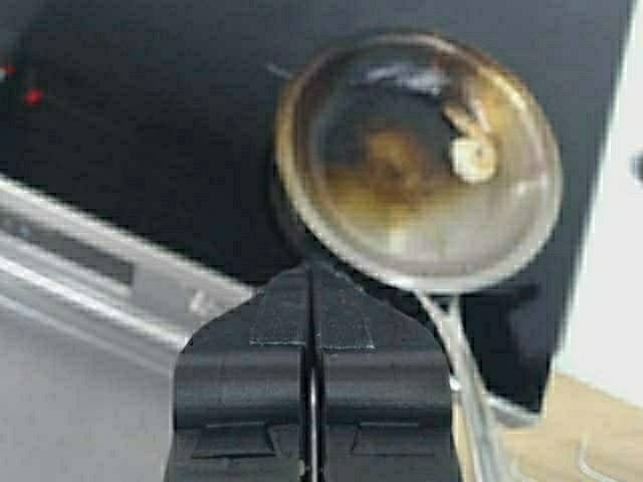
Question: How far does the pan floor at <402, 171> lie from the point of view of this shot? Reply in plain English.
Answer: About 49.4 centimeters from the camera.

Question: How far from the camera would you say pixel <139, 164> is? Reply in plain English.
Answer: Maybe 44.1 centimeters.

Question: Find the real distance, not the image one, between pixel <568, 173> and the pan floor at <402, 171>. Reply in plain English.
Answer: Straight line: 13.5 centimeters.

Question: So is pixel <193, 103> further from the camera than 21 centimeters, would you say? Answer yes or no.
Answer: yes

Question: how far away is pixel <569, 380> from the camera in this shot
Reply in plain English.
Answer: Estimated at 52.5 centimeters.

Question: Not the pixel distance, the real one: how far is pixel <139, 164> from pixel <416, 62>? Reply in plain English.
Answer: It's about 22.1 centimeters.

